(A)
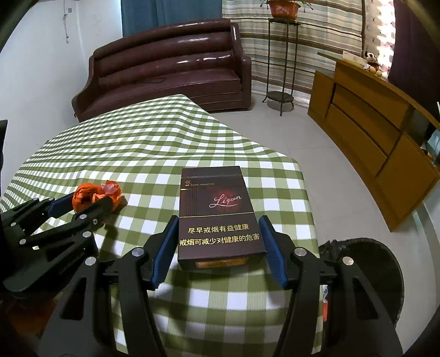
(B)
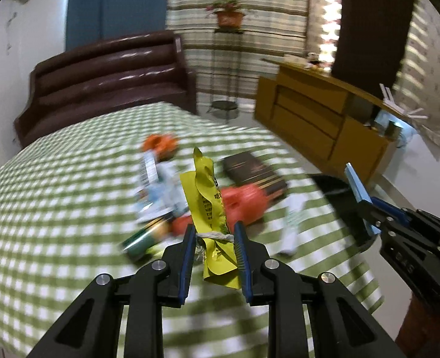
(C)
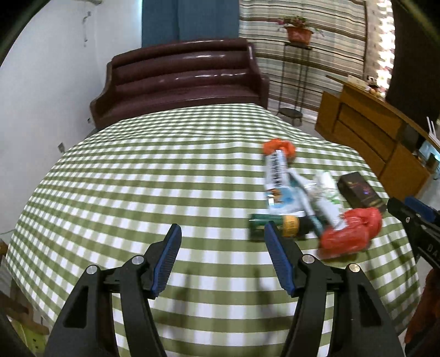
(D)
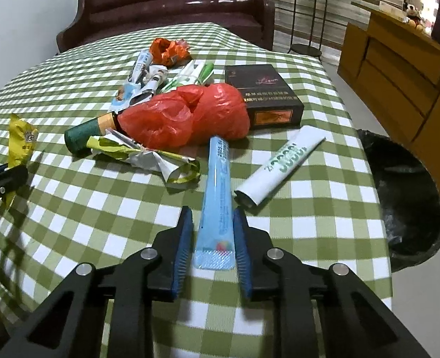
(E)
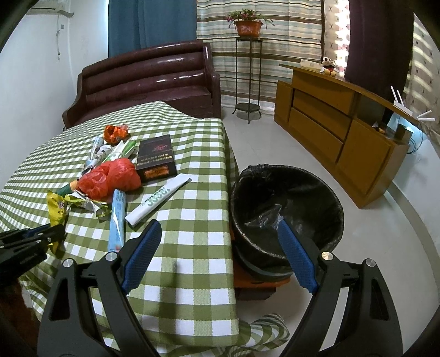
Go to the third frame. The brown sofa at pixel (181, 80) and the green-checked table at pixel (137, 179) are 1.830 metres apart.
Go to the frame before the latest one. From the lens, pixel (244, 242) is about 0.092 metres away.
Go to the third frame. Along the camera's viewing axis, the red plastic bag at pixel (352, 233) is 0.130 metres out.
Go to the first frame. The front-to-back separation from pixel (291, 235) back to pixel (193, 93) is 1.238 metres.
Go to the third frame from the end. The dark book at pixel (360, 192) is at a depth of 0.186 metres.
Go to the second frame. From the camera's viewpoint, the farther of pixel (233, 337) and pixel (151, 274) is pixel (233, 337).
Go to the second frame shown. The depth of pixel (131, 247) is 0.154 metres.
